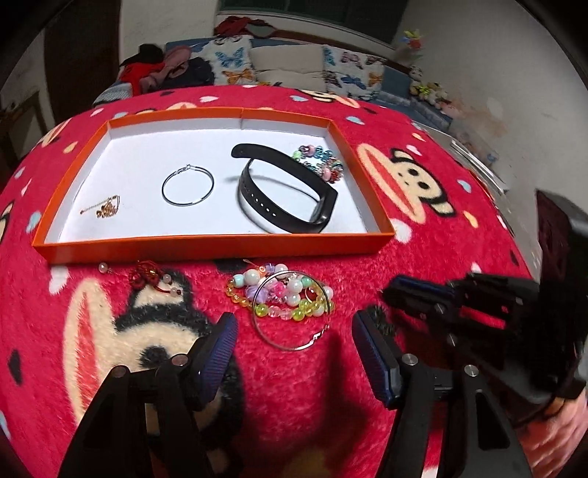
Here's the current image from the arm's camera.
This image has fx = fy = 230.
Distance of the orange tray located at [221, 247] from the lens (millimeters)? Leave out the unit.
138

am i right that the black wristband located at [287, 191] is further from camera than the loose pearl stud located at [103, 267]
yes

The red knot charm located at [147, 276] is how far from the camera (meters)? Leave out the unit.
0.127

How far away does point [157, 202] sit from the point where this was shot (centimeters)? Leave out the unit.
16.4

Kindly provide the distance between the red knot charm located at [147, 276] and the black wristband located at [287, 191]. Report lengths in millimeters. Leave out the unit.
138

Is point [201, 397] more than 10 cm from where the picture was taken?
no

